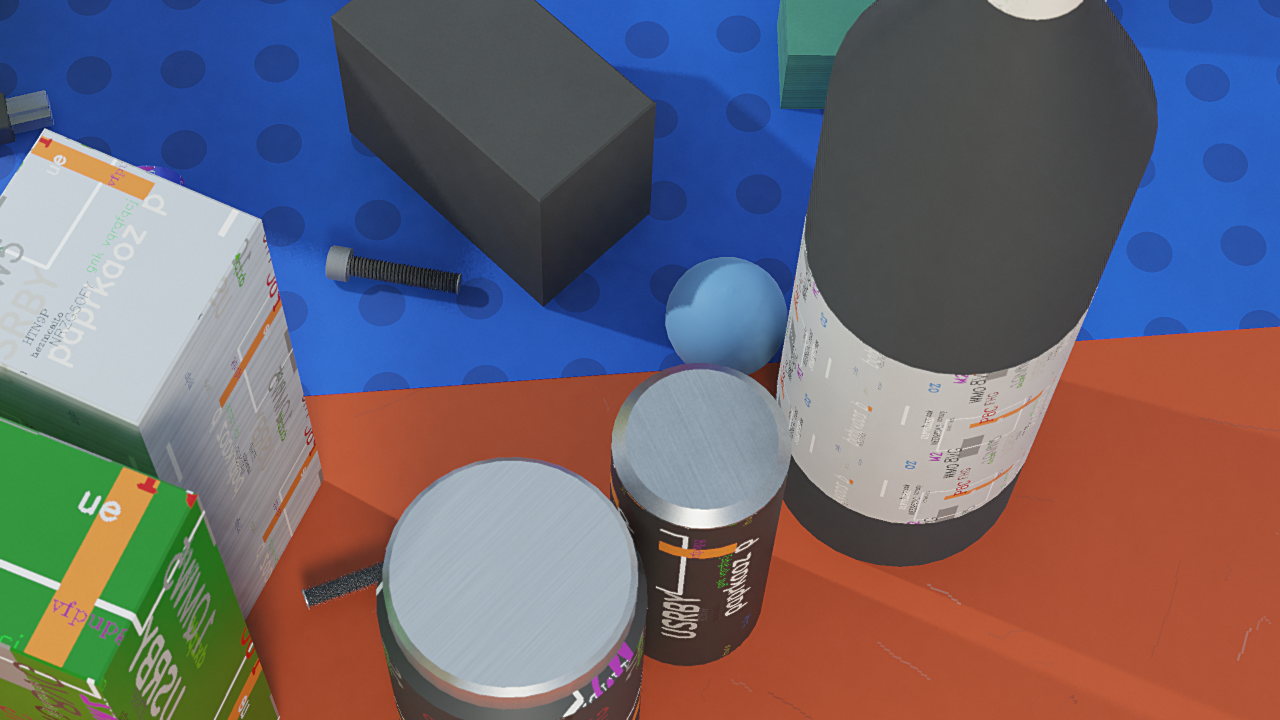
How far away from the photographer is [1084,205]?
2.086ft

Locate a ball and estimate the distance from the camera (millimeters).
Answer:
(726,315), 842 millimeters

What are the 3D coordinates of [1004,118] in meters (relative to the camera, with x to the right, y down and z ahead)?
(0.091, -0.060, 0.615)

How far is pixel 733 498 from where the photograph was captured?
713 mm

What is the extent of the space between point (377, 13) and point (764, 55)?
0.164m

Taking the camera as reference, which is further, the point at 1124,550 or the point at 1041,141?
the point at 1124,550

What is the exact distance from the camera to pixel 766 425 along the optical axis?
723mm

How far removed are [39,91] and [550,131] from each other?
210 millimetres

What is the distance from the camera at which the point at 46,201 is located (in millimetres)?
687

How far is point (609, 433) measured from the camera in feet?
2.844

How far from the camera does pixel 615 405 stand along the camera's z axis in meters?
0.872

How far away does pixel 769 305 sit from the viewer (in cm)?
84.8

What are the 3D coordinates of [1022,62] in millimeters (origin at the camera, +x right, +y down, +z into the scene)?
(94, -73, 605)

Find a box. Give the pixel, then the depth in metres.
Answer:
(501, 128), 0.828 metres

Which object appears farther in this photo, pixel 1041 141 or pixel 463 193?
pixel 463 193

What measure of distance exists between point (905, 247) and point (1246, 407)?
0.892 feet

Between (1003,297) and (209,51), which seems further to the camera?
(209,51)

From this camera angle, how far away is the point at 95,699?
635 mm

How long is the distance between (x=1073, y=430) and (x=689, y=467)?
20.8cm
